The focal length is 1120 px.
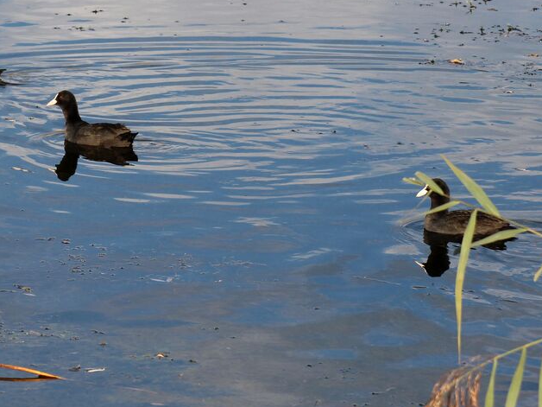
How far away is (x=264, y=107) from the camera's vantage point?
1550 centimetres

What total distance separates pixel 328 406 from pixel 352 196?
4.75 metres

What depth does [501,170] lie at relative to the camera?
13.0 meters

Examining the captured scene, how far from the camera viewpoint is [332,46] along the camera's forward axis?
18309mm

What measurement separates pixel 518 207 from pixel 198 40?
27.5 ft

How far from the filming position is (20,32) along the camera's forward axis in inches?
766

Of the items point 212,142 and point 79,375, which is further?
point 212,142

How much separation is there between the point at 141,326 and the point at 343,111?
6880 mm

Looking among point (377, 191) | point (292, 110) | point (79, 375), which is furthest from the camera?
point (292, 110)

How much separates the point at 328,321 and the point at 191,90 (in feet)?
25.8

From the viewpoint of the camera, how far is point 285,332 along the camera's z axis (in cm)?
894

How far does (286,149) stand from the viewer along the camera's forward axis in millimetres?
13779

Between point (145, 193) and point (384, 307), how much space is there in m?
3.84

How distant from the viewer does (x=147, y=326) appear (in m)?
8.98

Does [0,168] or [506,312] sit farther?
[0,168]

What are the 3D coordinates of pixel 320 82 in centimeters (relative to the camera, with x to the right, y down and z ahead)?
(74, -179, 1662)

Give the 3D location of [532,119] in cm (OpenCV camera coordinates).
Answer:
(347, -111, 1487)

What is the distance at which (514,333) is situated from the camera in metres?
8.96

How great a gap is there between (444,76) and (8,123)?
21.0ft

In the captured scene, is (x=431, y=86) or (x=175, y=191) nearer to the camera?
(x=175, y=191)

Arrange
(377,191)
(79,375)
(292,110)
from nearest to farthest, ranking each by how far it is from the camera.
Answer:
(79,375)
(377,191)
(292,110)

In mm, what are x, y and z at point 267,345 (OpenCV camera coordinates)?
(-23, 1092, 8691)

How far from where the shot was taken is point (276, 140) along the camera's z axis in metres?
14.1
